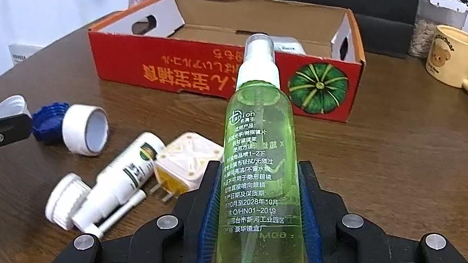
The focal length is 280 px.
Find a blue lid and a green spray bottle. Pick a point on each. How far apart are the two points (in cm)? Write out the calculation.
Blue lid: pixel (48, 119), depth ~ 24.3 cm
Green spray bottle: pixel (259, 223), depth ~ 8.6 cm
Gap in the image plane ~ 23.1 cm
Depth gap = 24.3 - 8.6 = 15.7 cm
Total distance = sqrt(gap in the image plane**2 + depth gap**2) = sqrt(23.1**2 + 15.7**2) = 27.9 cm
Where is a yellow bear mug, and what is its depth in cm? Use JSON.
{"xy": [459, 61], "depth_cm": 35.3}
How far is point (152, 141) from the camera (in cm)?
20.8
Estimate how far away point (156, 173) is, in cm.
19.3
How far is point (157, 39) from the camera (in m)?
0.280
